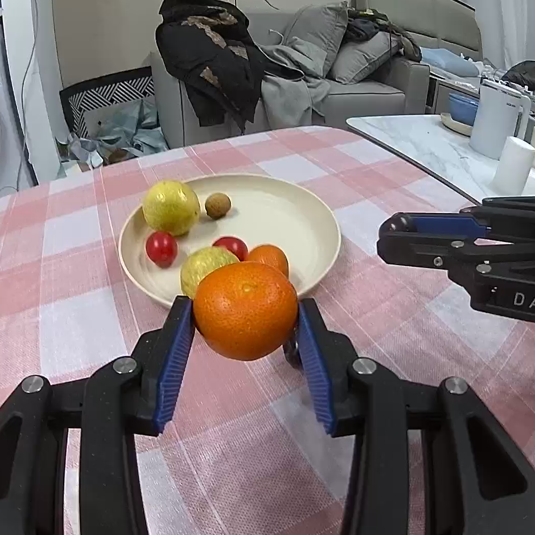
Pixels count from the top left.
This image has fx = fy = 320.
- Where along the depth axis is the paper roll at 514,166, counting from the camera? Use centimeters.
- The camera is 51 centimeters from the paper roll at 514,166.
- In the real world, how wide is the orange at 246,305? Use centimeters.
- Best guess: 4 centimeters.
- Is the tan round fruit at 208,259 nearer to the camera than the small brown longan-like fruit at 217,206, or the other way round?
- That would be the tan round fruit.
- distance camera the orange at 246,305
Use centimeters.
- It's 10 centimeters away.
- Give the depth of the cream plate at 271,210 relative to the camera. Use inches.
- Approximately 13 inches.
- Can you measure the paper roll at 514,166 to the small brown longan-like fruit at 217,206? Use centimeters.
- I get 67 centimeters.
